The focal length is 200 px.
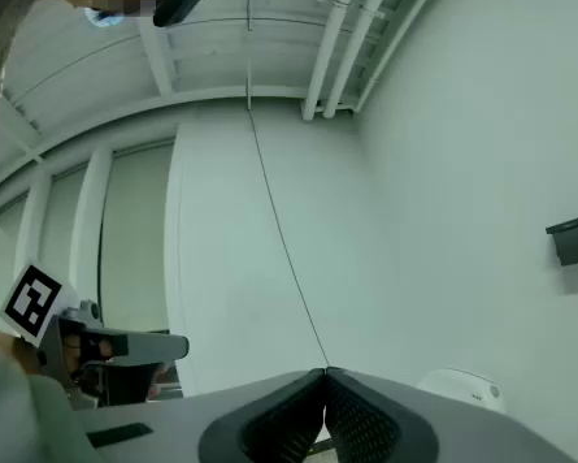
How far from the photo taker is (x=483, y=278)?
0.591m

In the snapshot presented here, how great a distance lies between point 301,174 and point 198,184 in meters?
0.752

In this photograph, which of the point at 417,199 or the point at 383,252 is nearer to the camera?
the point at 417,199

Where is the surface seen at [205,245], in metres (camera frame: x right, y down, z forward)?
(-0.527, 0.076, 1.230)

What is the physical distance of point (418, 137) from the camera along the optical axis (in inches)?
39.13

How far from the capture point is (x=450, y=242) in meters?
0.801

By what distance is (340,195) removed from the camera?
1.461m

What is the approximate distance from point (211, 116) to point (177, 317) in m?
1.625

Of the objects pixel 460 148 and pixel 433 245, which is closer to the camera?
pixel 460 148

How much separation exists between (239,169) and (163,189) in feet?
2.196

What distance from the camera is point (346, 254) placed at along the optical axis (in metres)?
1.285

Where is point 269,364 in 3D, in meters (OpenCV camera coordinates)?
(-0.141, 0.763, 0.986)

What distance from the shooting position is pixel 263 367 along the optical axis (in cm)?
97.8

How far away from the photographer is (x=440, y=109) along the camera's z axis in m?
0.796

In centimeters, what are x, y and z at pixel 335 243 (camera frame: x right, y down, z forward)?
(31.7, 8.1, 130.6)

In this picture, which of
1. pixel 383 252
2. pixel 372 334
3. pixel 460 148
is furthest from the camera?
pixel 383 252

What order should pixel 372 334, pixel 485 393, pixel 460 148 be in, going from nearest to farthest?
pixel 485 393, pixel 460 148, pixel 372 334

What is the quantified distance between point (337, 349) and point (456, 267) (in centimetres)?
84.9

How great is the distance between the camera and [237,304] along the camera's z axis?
3.634ft

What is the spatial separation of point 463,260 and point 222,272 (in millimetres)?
1336

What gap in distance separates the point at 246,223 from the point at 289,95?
47.18 inches

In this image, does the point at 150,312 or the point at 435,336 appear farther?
the point at 150,312

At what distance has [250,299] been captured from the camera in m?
1.125
